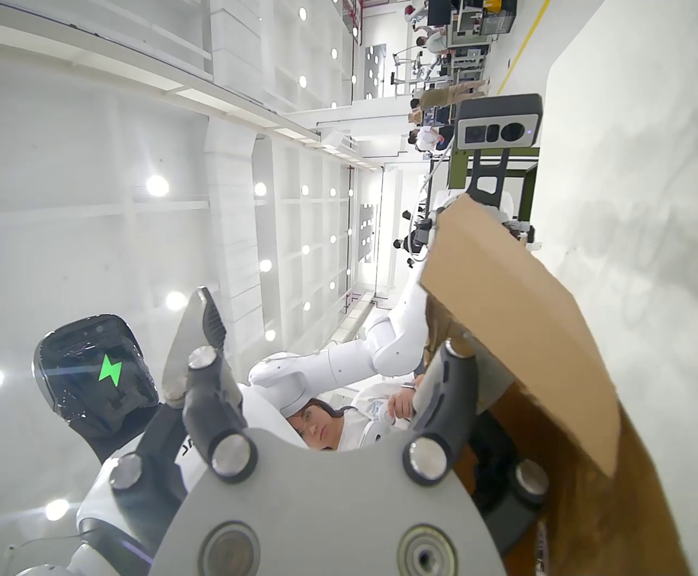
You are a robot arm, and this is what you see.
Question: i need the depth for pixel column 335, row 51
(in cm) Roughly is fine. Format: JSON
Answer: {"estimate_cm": 590}

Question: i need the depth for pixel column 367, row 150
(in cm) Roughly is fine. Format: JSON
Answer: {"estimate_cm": 687}

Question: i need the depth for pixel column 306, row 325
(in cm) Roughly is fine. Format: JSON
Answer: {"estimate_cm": 662}

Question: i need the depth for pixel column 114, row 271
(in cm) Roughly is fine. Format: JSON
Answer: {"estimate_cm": 337}

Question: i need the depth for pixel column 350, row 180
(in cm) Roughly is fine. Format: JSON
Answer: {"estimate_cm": 771}

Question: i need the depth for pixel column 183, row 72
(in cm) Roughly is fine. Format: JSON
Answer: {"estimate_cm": 323}

